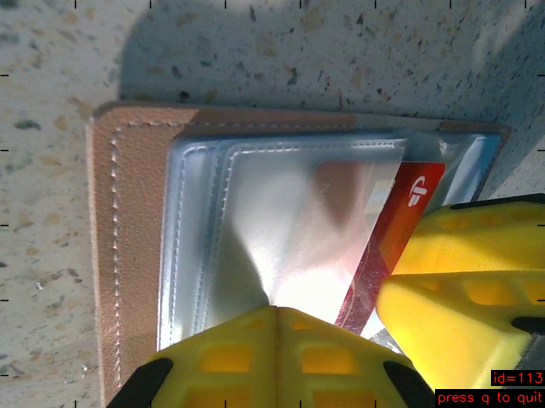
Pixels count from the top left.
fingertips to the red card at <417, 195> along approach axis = 26 mm
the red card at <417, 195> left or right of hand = right
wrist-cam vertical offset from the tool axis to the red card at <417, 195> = up by 28 mm
